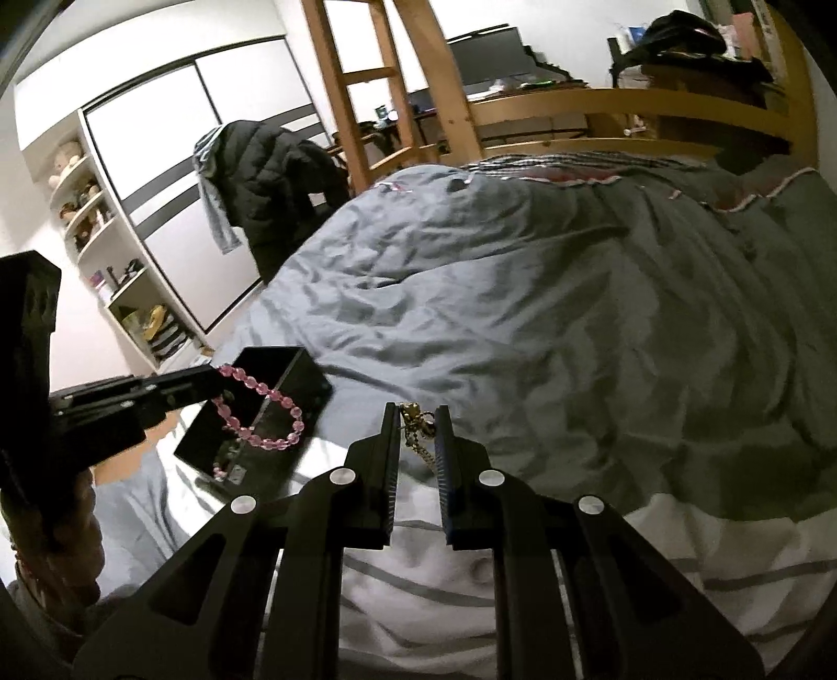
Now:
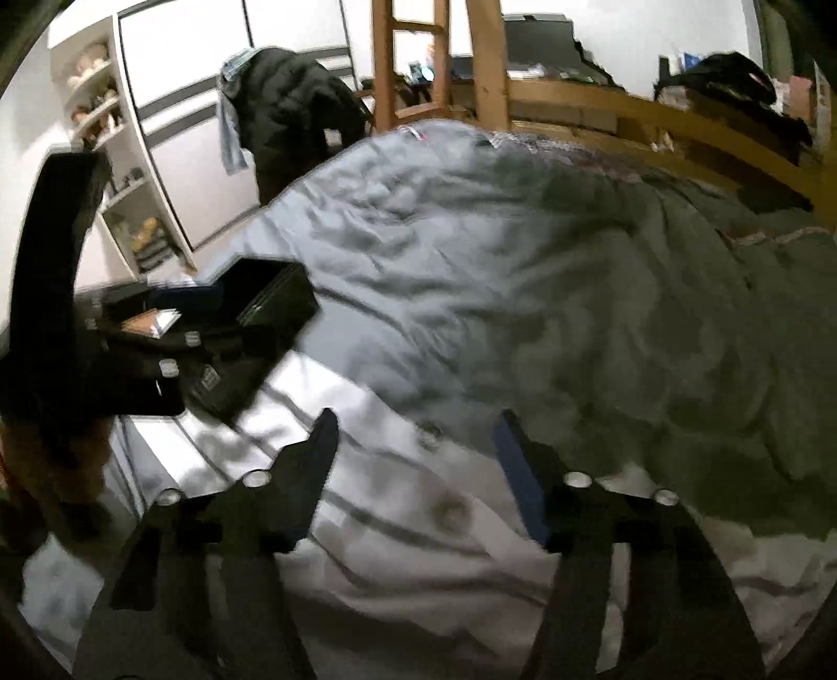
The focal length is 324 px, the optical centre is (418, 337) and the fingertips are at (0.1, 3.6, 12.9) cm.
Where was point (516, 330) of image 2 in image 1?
[524, 376]
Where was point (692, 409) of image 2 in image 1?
[712, 412]
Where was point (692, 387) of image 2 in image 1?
[709, 388]
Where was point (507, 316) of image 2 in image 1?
[513, 363]
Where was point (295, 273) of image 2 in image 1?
[299, 357]
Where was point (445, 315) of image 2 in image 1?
[451, 376]
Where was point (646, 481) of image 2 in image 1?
[670, 505]
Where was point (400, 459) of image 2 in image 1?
[430, 526]
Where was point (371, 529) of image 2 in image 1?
[412, 595]
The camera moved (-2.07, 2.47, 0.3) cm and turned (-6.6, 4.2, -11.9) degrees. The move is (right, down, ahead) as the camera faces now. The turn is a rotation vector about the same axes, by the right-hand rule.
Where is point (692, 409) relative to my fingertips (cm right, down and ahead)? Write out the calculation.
Match in image 1: (712, 412)
Lens distortion: large, but it has little effect on this depth
Without the rotation = (712, 412) rotated by (6.6, -4.2, 11.9) degrees = (648, 422)
Disparity in x = 648 − 692 = -44 px
Pixels from centre = 648 − 418 = 230 px
Depth = (focal length × move right − pixels from centre × move ahead) ÷ disparity = (324 × (-2.07) − 230 × 0.3) ÷ (-44) = (-670.68 − 69) ÷ (-44) = -739.68 ÷ (-44) = 16.8 cm
Right of the camera ≈ 20.0 cm
Down from the camera ≈ 5.2 cm
Offset = (right, down, depth) − fingertips = (20.0, 5.2, 16.8) − (0.1, 3.6, 12.9) = (19.9, 1.6, 3.9) cm
Between the fingers? no
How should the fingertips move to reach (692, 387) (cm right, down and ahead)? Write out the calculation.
Match in image 1: (709, 388)
Lens distortion: large, but it has little effect on this depth
Without the rotation = (709, 388) rotated by (6.6, -4.2, 11.9) degrees = (652, 400)
Disparity in x = 652 − 692 = -40 px
Pixels from centre = 652 − 418 = 234 px
Depth = (focal length × move right − pixels from centre × move ahead) ÷ disparity = (324 × (-2.07) − 234 × 0.3) ÷ (-40) = (-670.68 − 70.2) ÷ (-40) = -740.88 ÷ (-40) = 18.5 cm
Right of the camera ≈ 21.7 cm
Down from the camera ≈ 3.9 cm
Offset = (right, down, depth) − fingertips = (21.7, 3.9, 18.5) − (0.1, 3.6, 12.9) = (21.6, 0.3, 5.6) cm
Between the fingers? no
